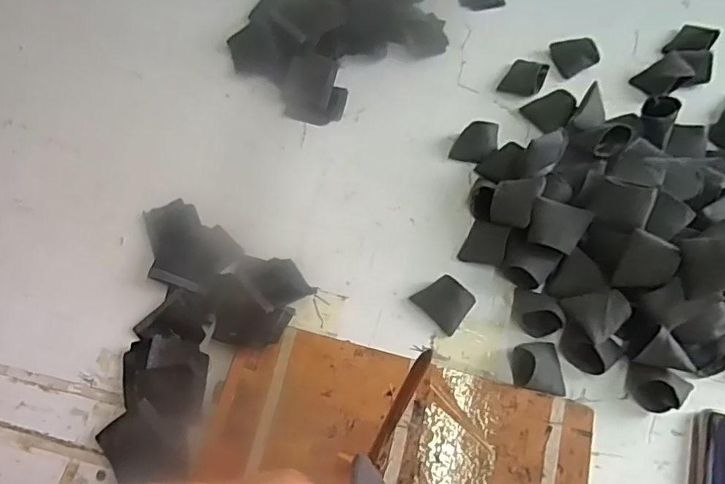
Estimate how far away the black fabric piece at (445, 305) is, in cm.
42.0
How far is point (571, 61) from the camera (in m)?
0.51
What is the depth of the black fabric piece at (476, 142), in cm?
47.7
